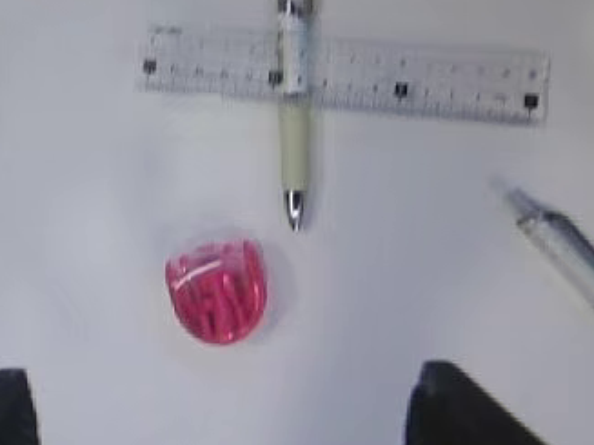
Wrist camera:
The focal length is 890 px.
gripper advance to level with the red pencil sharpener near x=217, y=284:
0.20 metres
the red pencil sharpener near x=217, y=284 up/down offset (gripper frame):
0.10 metres down
